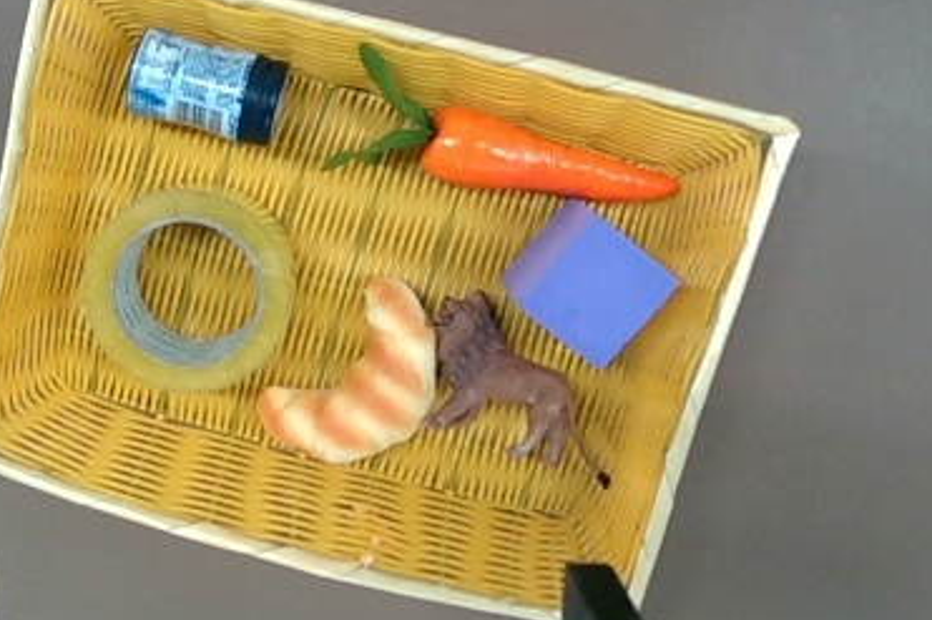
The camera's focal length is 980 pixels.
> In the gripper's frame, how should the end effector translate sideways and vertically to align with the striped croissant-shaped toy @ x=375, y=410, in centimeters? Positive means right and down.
[2.8, 8.2]
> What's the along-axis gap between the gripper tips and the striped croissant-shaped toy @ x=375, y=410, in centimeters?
36.7
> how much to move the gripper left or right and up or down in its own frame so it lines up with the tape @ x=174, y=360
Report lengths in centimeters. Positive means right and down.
[-8.1, 5.2]
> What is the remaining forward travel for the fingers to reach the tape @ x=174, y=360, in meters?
0.363
